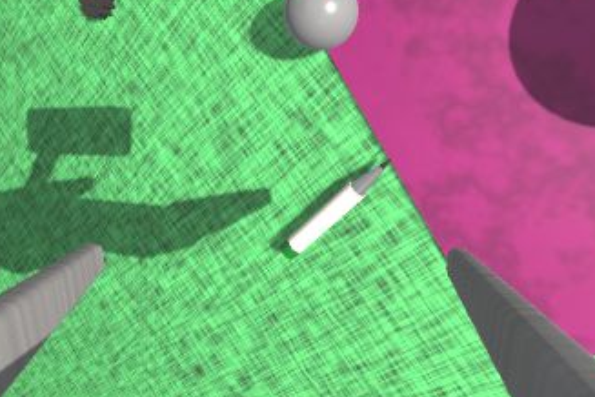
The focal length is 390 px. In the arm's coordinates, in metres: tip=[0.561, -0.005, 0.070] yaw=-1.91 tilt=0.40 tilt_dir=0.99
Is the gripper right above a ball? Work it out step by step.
Ball: pixel (321, 11)
Going straight down, the gripper lands at: (363, 180)
Offset right in the picture: about -0.015 m
Offset up in the picture: about 0.089 m
Picture right, in the arm's axes = (cos(yaw), sin(yaw)) = (cos(-1.91), sin(-1.91)) = (-0.333, -0.943)
Picture up, in the arm's axes = (-sin(yaw), cos(yaw)) = (0.943, -0.333)
Move = offset right * picture right + offset up * picture up = -0.015 * (-0.333, -0.943) + 0.089 * (0.943, -0.333) = (0.089, -0.015) m
Target = tip + move = (0.561, -0.005) + (0.089, -0.015) = (0.650, -0.020) m
Distance to move = sqrt(0.089^2 + (-0.015)^2) = 0.090 m
Lined up (within 0.02 m)? 0.090 >= 0.02, so no
